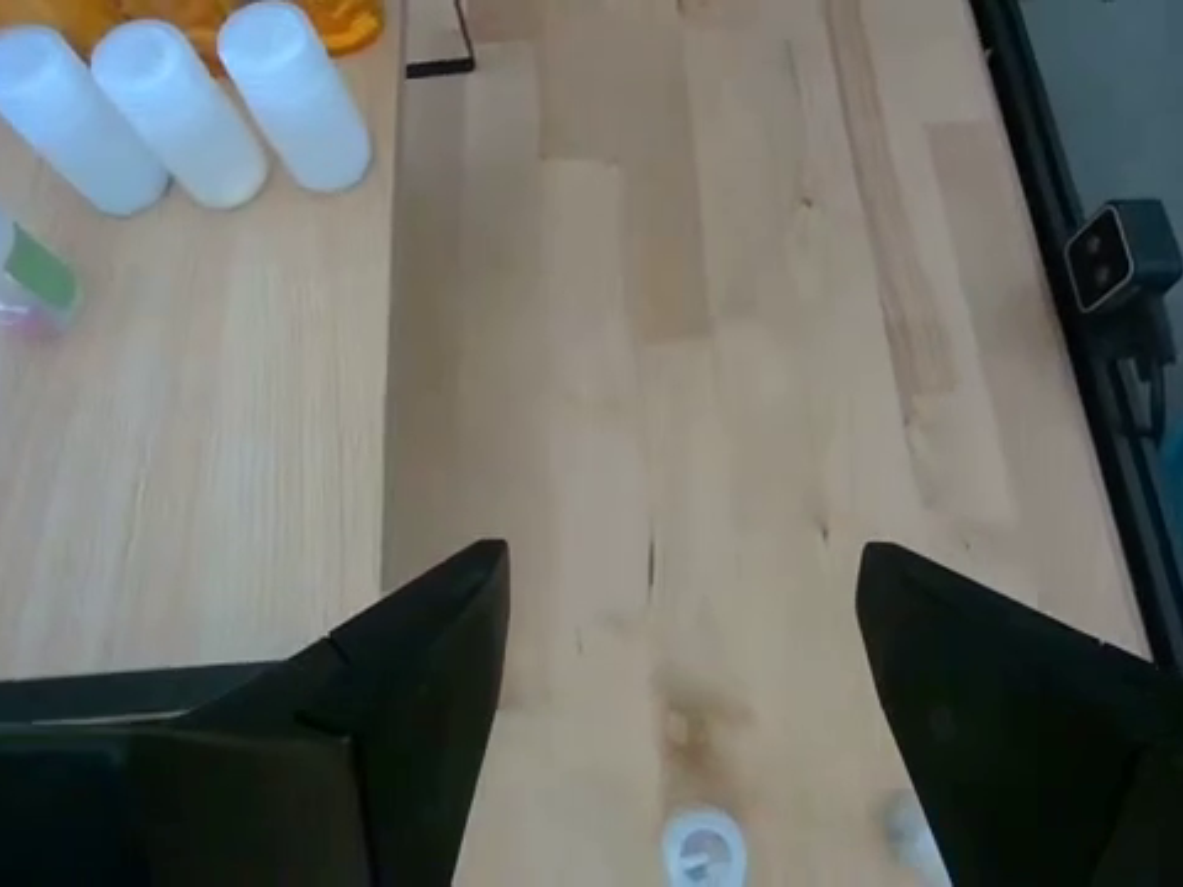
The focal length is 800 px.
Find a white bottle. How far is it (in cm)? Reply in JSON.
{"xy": [284, 72], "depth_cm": 26.3}
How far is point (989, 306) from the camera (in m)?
0.439
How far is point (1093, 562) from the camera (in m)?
0.387
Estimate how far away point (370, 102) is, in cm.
32.0
